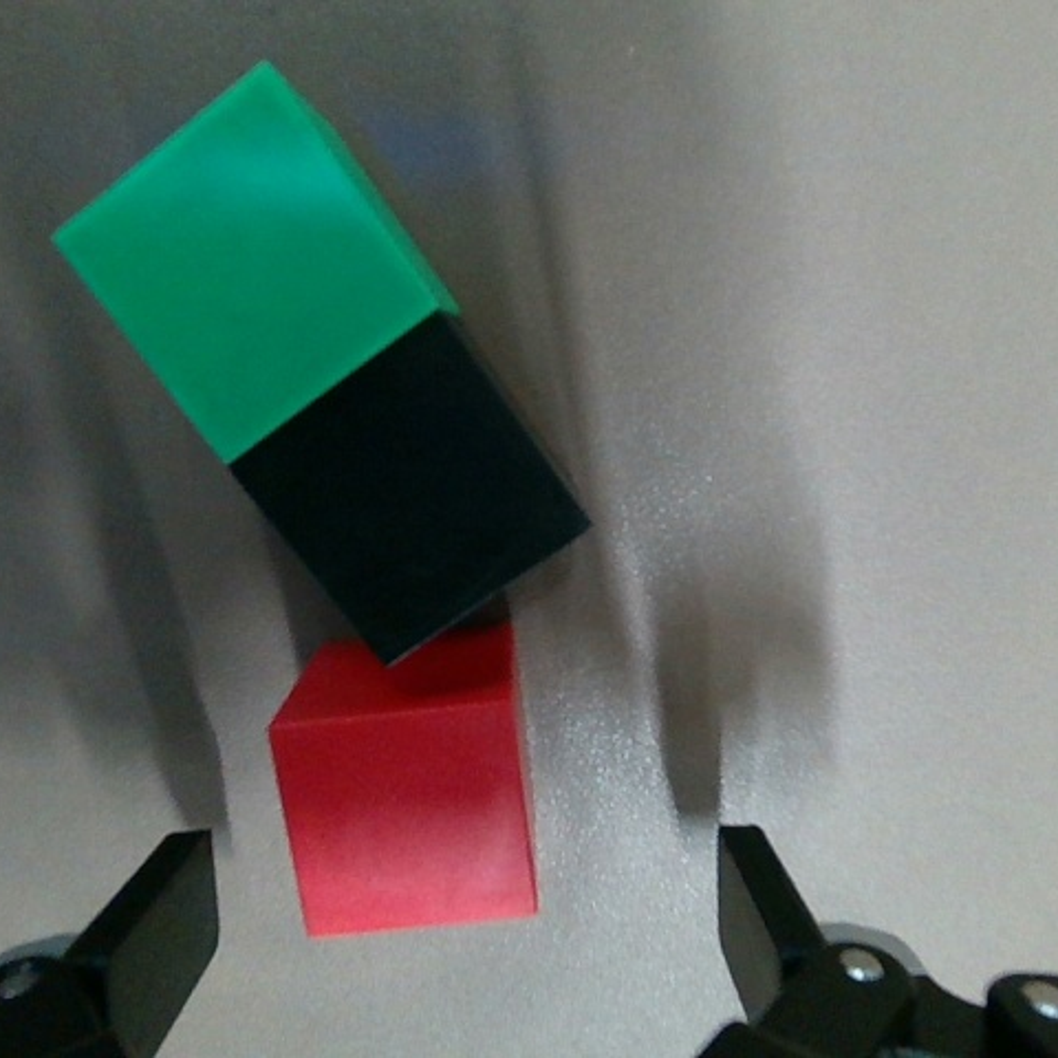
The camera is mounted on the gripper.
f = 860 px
### With the origin at the green cube at x=243, y=252 and x increasing to the right in the image, is the black cube at x=411, y=497's x coordinate positive or negative?
[a] positive
[b] negative
[a] positive

### Counting pixel columns from the left edge, does the green cube at x=243, y=252 come before the middle column?
[a] yes
[b] no
[a] yes

